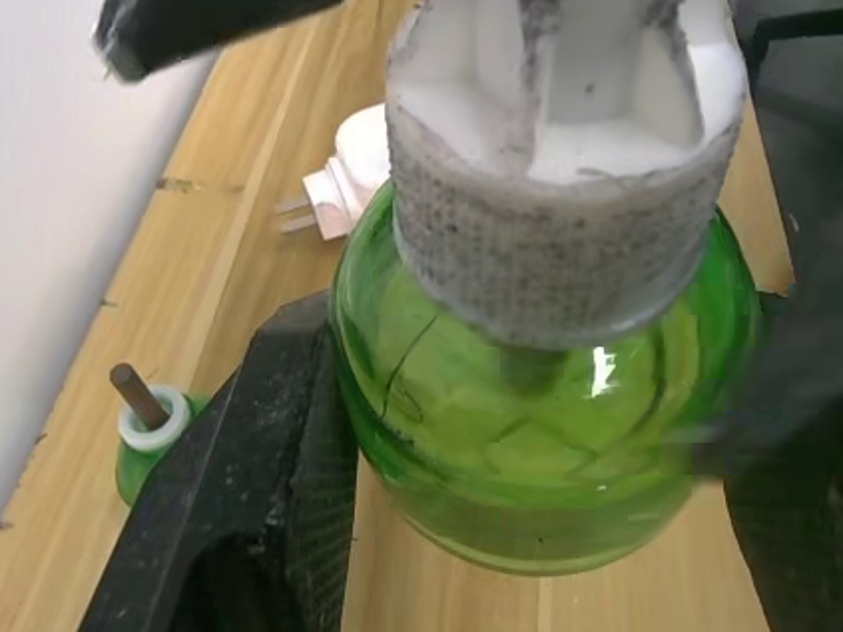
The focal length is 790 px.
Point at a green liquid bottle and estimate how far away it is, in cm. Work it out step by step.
Position in the image: (533, 461)
Edges: (338, 369), (719, 404)
Size in pixels = √((719 − 338)² + (404 − 369)²) = 383 px
True size ≈ 3.5 cm
Distance = focal length × true size ÷ size in pixels = 790 × 3.5 ÷ 383 = 7.2 cm
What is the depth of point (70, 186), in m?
0.381
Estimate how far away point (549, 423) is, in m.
0.066
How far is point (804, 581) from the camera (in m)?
0.070
